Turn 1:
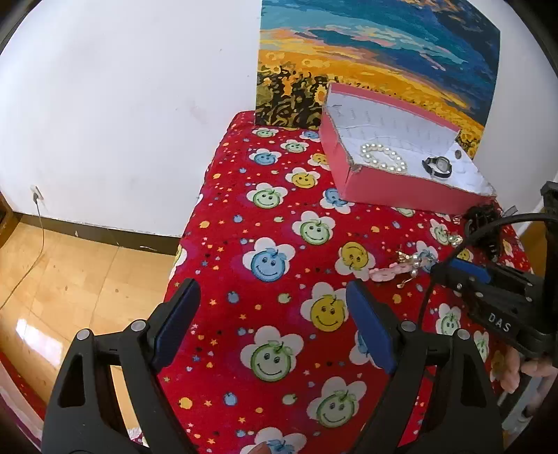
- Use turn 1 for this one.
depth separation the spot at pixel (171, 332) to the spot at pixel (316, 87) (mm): 213
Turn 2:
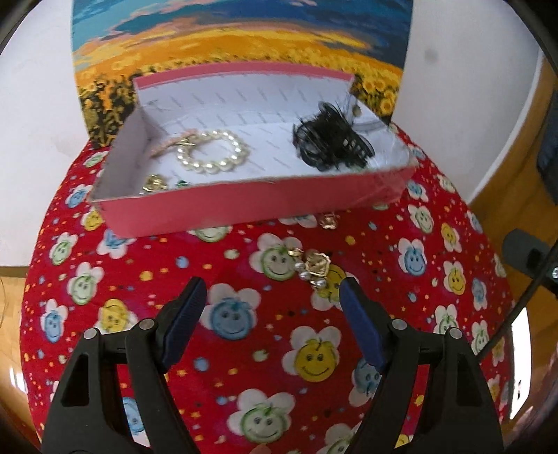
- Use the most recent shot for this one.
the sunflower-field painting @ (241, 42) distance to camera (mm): 193
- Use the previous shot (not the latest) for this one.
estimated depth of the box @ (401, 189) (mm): 200
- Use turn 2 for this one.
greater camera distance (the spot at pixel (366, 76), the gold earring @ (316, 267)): spot at pixel (366, 76)
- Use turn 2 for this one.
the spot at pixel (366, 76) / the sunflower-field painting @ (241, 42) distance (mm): 191
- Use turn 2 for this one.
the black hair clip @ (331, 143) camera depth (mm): 194
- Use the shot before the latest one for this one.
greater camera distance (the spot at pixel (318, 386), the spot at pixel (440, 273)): spot at pixel (440, 273)
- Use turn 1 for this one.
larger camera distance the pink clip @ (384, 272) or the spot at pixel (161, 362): pink clip @ (384, 272)
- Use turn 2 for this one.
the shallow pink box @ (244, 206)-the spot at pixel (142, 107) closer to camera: shallow pink box @ (244, 206)
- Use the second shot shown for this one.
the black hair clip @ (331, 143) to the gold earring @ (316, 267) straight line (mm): 120
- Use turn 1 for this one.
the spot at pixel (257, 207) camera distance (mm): 208
